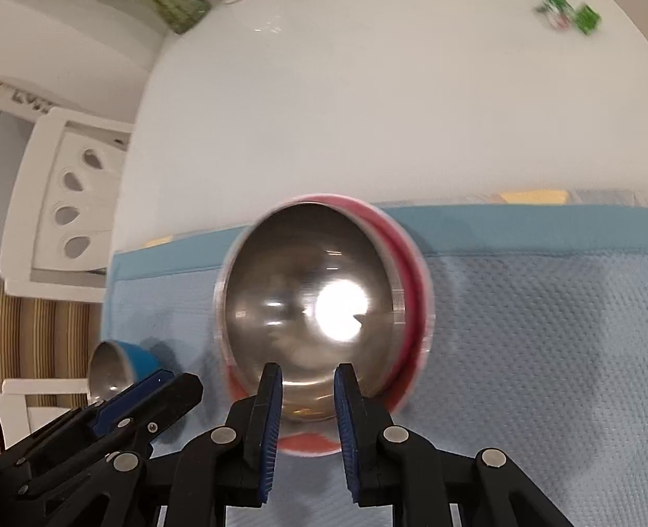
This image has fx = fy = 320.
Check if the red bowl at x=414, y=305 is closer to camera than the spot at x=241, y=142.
Yep

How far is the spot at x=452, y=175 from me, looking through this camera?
8.8 inches

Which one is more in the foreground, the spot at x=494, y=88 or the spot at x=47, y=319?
The spot at x=494, y=88

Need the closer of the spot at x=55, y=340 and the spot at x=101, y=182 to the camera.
The spot at x=101, y=182

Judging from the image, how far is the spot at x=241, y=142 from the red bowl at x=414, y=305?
10.6 inches

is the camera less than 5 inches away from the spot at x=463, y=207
Nope

